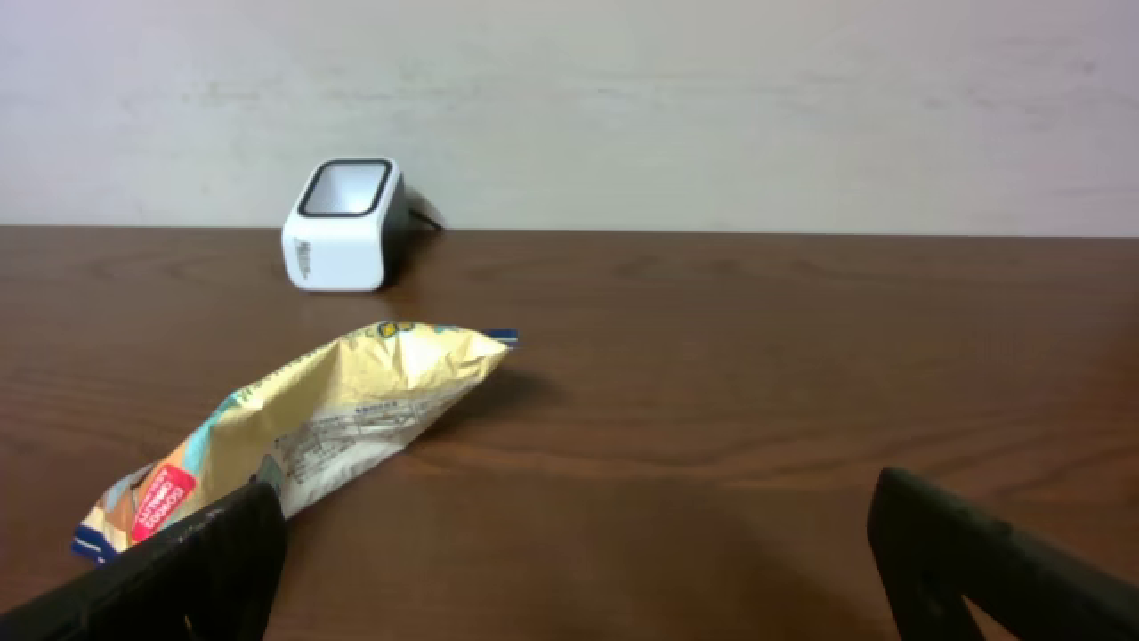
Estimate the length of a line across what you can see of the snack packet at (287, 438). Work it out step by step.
Actual span ≈ 20.9 cm
Edges: (92, 557), (468, 329)
Span in pixels = √((468 − 92)² + (557 − 329)²) = 440 px
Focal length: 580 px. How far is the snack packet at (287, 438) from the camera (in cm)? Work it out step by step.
Depth = focal length × actual span ÷ span in pixels = 580 × 20.9 ÷ 440 = 27.6 cm
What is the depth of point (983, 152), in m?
0.54
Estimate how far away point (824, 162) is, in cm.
56.0
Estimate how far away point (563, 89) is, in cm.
54.5
